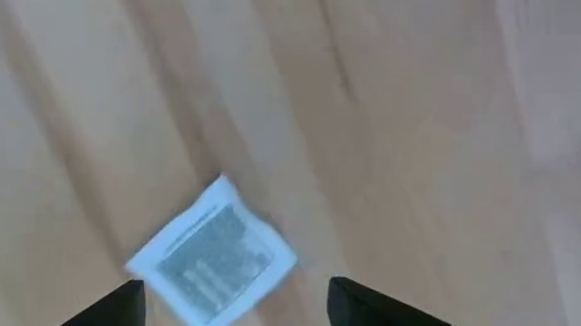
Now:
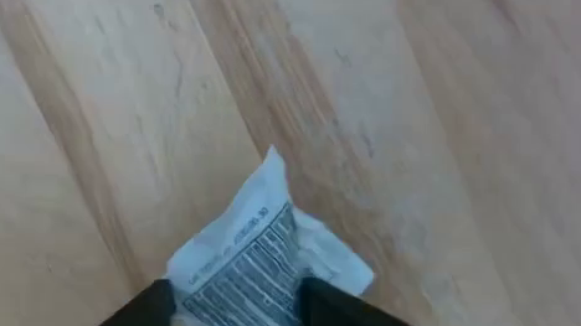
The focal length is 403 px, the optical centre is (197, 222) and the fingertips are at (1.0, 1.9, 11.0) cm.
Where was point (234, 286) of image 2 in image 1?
[185, 257]
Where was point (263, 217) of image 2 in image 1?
[214, 211]
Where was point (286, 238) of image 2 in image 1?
[228, 220]
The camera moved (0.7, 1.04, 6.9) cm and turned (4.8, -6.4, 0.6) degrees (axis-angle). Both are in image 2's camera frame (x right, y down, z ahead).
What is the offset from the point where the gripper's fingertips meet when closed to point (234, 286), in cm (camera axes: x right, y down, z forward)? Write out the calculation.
Match in image 1: (185, 257)
Lens distortion: small
Corrected for the turn = (185, 257) rotated by (-4.8, 6.4, -0.6) degrees = (231, 291)
Disparity in y = 291 − 286 = 5 px, too small to triangulate
Depth ≈ 9.4 cm
Right of the camera = (x − centre x) × depth / focal length = (234 − 197) × 9.4 / 403 = 0.9 cm
Down from the camera = (y − centre y) × depth / focal length = (286 − 222) × 9.4 / 403 = 1.5 cm
From the fingertips = (right, down, depth) − fingertips = (0.9, 1.5, 9.4) − (1.0, 1.9, 11.0) = (-0.1, -0.4, -1.6) cm
Between the fingers? yes
